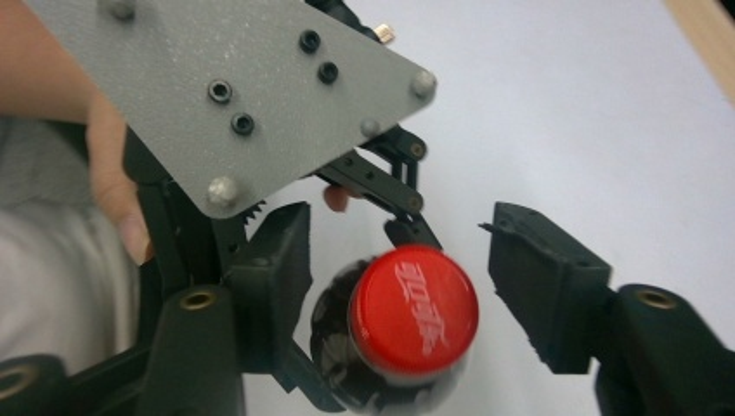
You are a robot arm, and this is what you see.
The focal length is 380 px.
Tell me the width of the red cap located at (416, 311) in the real world. In cm, please. Roughly is fine. Format: JSON
Answer: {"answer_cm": 3}
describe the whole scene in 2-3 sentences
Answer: The view looks down on a bottle of dark liquid with a red cap and white lettering, with black gripper jaws on both sides of it. A grey plate with bolts and black linkages fills the upper left, and part of a person's hand and light clothing shows at the left edge. The background is a plain whitish surface with a tan strip in the top right corner.
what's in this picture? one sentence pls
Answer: A black gripper has its jaws on either side of a dark bottle with a red cap, seen from above over a pale surface.
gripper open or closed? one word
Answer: Open
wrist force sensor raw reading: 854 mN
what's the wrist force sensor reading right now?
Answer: 854 mN
